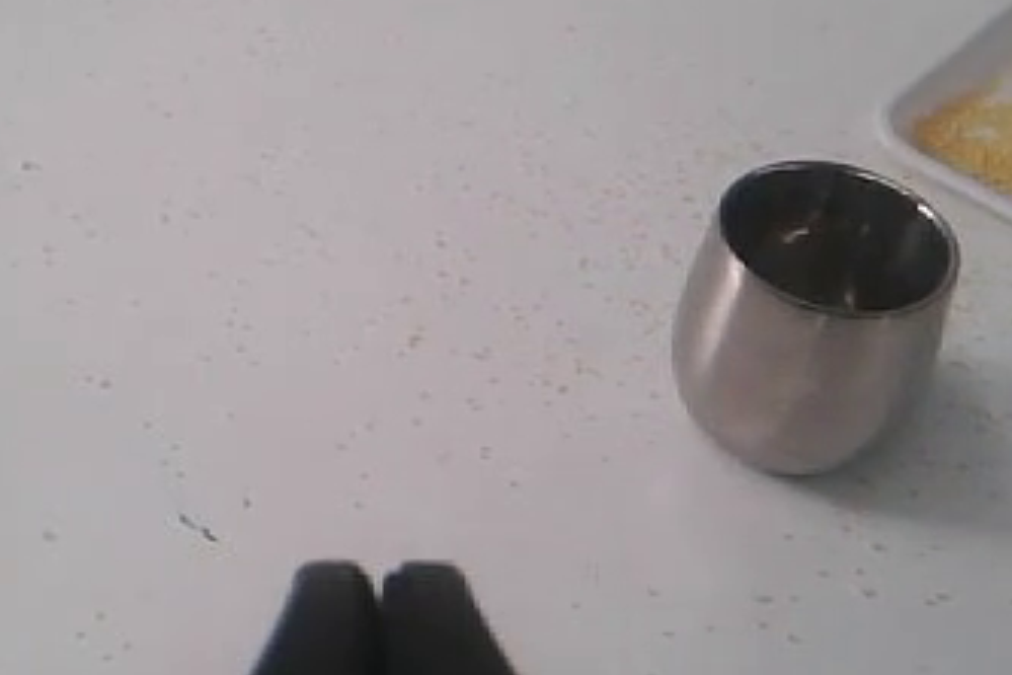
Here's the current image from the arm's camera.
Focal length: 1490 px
the cup width across	7.1 centimeters
depth of the cup	46.5 centimeters
